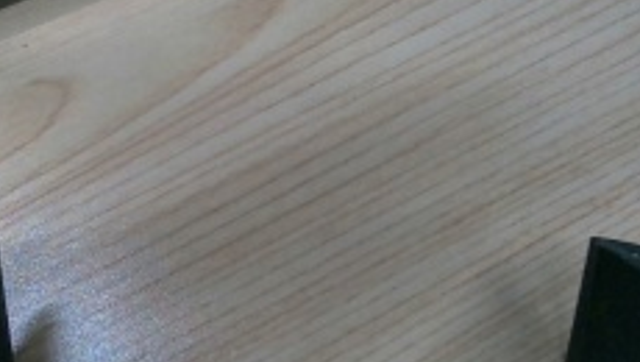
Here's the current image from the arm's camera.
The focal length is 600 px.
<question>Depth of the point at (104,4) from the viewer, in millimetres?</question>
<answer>around 119 millimetres</answer>
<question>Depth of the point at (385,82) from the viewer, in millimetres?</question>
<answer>around 120 millimetres</answer>
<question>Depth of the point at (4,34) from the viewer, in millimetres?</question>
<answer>around 111 millimetres</answer>
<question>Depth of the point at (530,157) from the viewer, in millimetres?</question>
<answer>around 117 millimetres</answer>
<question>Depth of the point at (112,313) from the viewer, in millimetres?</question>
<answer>around 88 millimetres</answer>
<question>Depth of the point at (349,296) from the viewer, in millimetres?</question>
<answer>around 97 millimetres</answer>
